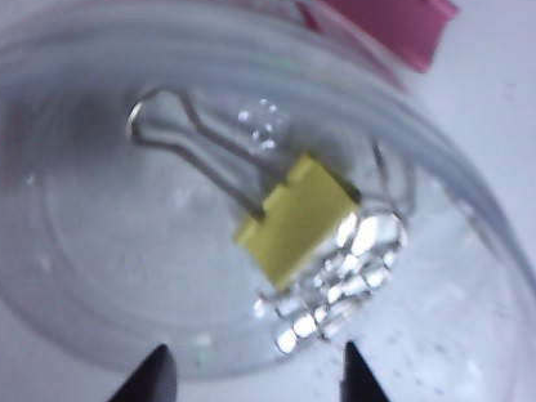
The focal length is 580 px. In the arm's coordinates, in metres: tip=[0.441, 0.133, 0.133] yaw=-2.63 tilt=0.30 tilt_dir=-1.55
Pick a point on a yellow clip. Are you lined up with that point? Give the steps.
Yellow clip: at (306, 208)
Spot straight below the gripper: (257, 249)
Gap right in the image ≈ 0.011 m
Gap up in the image ≈ 0.009 m
Image right, in the arm's axes = (cos(yaw), sin(yaw)) = (cos(-2.63), sin(-2.63)) = (-0.872, -0.490)
Image up, in the arm's axes = (-sin(yaw), cos(yaw)) = (0.490, -0.872)
Move = gap right × image right + gap up × image up = 0.011 × (-0.872, -0.490) + 0.009 × (0.490, -0.872) = (-0.005, -0.013) m
New position = tip + move = (0.441, 0.133) + (-0.005, -0.013) = (0.436, 0.120) m
Length of the move = √((-0.005)² + (-0.013)²) = 0.014 m
Lined up (within 0.02 m)? 0.014 < 0.02, so yes
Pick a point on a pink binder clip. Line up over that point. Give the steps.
Pink binder clip: at (397, 3)
Spot straight below the gripper: (257, 249)
Gap right in the image ≈ 0.029 m
Gap up in the image ≈ 0.053 m
Image right, in the arm's axes = (cos(yaw), sin(yaw)) = (cos(-2.63), sin(-2.63)) = (-0.872, -0.490)
Image up, in the arm's axes = (-sin(yaw), cos(yaw)) = (0.490, -0.872)
Move = gap right × image right + gap up × image up = 0.029 × (-0.872, -0.490) + 0.053 × (0.490, -0.872) = (0.001, -0.060) m
New position = tip + move = (0.441, 0.133) + (0.001, -0.060) = (0.442, 0.073) m
Length of the move = √(0.001² + (-0.060)²) = 0.060 m
Lined up before moving (within 0.02 m)? 0.060 ≥ 0.02, so no
